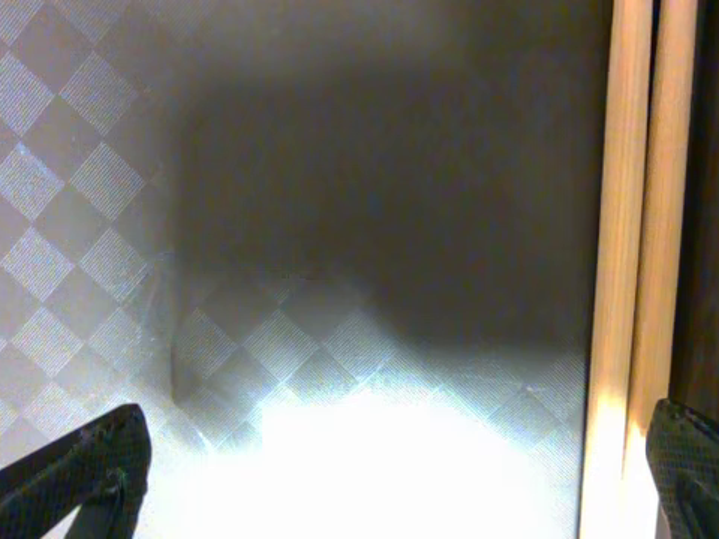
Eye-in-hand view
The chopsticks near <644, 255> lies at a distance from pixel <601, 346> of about 2 centimetres.
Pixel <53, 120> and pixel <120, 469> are 7 centimetres apart.
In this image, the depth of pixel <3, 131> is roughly 11 centimetres.
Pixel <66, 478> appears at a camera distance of 8 centimetres.
